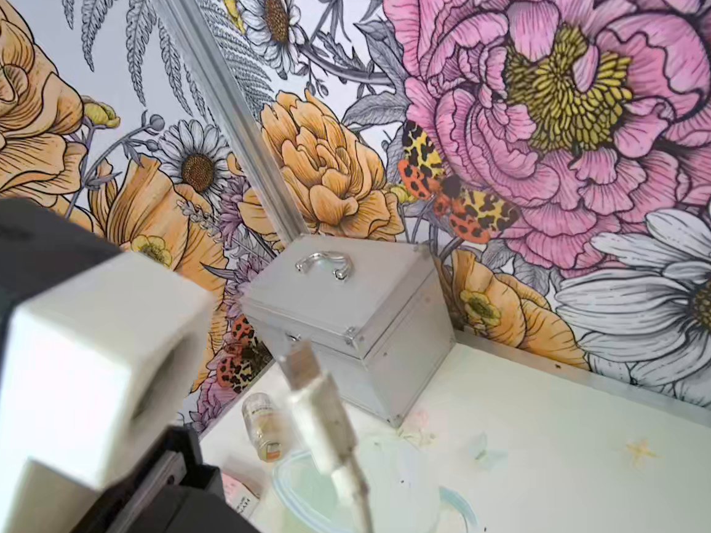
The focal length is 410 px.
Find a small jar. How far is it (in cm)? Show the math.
Location: (266, 422)
Edges: (257, 393), (276, 459)
Apparent size = √((276 − 257)² + (459 − 393)²) = 69 px
Actual size ≈ 9.5 cm
Depth = focal length × actual size / apparent size = 410 × 9.5 / 69 = 56.4 cm
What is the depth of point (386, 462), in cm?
51.1
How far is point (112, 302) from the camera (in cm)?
6.8
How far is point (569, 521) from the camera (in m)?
0.392
